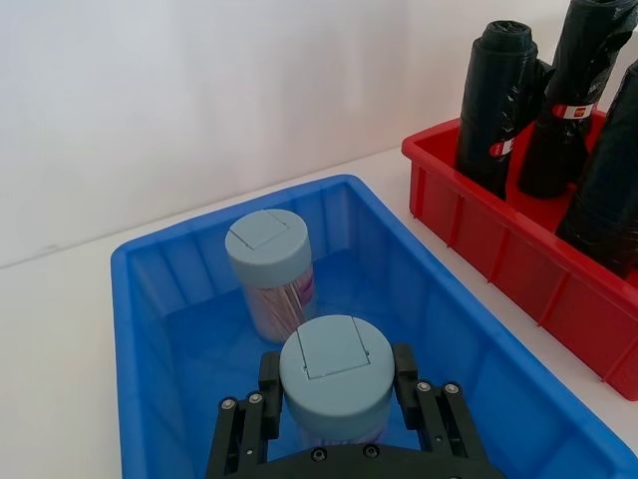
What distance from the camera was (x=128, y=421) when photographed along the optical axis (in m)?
0.161

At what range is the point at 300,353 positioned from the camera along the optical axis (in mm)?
173

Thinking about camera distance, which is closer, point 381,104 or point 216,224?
point 216,224

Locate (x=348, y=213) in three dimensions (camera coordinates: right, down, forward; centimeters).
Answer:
(2.1, -1.6, 30.2)

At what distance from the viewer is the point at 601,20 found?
257mm

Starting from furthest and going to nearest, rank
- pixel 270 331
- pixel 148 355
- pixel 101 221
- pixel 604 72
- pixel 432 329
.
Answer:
pixel 101 221
pixel 604 72
pixel 270 331
pixel 432 329
pixel 148 355

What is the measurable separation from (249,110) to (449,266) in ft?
0.728

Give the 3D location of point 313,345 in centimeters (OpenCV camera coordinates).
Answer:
(-0.3, 4.9, 17.5)

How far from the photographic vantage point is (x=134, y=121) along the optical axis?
32.0 cm

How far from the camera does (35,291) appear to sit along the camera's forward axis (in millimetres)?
320

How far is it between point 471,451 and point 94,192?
341 mm

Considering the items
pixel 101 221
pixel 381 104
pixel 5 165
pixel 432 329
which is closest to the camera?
pixel 432 329

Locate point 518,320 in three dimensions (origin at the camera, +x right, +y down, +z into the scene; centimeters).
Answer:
(13.8, 6.0, 27.3)

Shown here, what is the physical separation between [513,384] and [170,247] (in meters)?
0.213

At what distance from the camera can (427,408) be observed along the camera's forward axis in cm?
14.7

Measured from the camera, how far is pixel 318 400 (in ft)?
0.526

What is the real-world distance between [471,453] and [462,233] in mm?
202

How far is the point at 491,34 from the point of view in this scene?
0.760 feet

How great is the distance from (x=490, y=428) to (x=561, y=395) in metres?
0.060

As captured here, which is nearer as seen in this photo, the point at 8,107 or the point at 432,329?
the point at 432,329

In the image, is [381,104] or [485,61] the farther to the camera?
[381,104]

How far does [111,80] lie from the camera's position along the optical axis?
0.296 meters
